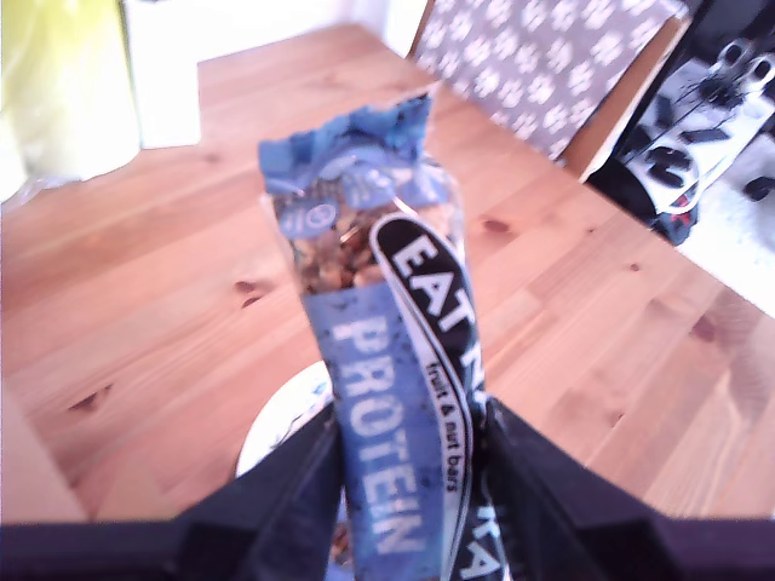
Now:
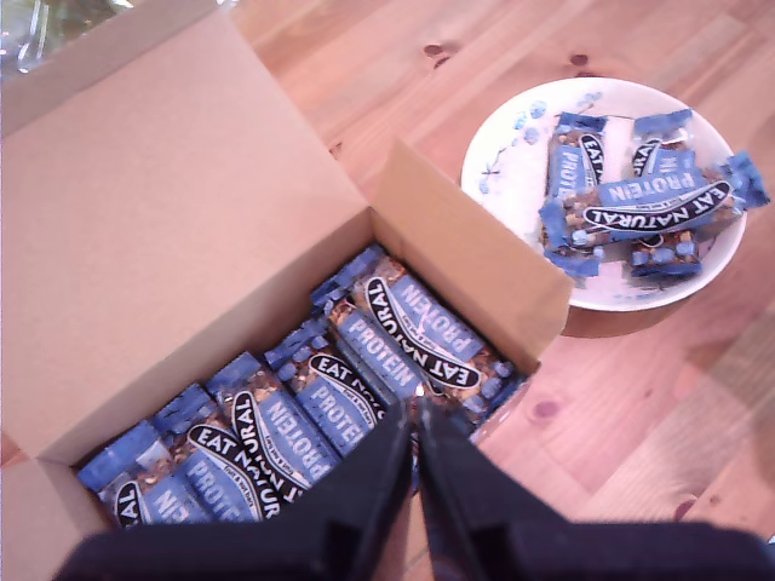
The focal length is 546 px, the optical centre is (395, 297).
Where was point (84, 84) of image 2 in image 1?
out of view
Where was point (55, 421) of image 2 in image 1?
out of view
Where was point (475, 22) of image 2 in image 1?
[294, 263]
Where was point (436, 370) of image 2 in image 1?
out of view
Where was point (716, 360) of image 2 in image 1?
out of view
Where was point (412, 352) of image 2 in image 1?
out of view
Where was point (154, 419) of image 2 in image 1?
out of view
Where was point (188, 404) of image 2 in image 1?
out of view
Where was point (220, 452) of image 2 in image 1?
out of view
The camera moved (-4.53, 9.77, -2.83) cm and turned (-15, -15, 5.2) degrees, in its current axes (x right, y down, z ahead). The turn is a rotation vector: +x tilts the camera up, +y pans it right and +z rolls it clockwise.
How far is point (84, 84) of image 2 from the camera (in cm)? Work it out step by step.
Same point in image 1: out of view, so can't triangulate
Depth ≈ 29.1 cm
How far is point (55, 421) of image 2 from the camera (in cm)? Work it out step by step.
Same point in image 1: out of view, so can't triangulate
Depth ≈ 28.9 cm
